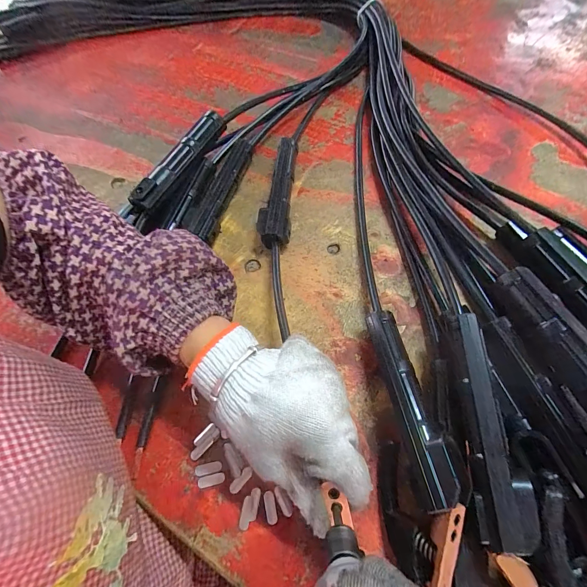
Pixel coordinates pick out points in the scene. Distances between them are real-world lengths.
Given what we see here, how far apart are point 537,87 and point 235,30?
20.25 inches

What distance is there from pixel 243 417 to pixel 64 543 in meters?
0.11

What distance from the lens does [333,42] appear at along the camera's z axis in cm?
52.9

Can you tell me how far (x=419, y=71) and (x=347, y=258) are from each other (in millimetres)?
357

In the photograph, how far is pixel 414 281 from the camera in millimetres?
331

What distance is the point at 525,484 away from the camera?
202mm

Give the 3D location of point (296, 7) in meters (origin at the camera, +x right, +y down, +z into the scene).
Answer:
(0.007, -0.529, 0.574)

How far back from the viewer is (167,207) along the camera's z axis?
36.7 centimetres

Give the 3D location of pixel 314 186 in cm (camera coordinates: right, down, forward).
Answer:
(2.9, -13.9, 40.5)

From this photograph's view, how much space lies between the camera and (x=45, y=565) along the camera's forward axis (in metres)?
0.17

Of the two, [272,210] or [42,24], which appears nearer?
[272,210]

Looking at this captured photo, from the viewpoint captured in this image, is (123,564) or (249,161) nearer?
(123,564)

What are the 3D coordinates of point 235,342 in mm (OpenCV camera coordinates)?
(-41, 35, 224)

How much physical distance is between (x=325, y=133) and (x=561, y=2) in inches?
21.58

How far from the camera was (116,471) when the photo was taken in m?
0.23

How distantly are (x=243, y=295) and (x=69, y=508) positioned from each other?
0.21 meters

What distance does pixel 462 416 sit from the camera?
22.9 centimetres

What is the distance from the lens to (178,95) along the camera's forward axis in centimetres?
52.0

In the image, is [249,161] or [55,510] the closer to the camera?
[55,510]

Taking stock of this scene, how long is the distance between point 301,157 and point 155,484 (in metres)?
0.40

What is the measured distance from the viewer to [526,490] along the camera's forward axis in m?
0.20

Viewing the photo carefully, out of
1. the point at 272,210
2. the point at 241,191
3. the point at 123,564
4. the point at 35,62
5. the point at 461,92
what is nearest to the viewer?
the point at 123,564

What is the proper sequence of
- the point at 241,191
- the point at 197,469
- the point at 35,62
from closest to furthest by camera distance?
1. the point at 197,469
2. the point at 241,191
3. the point at 35,62
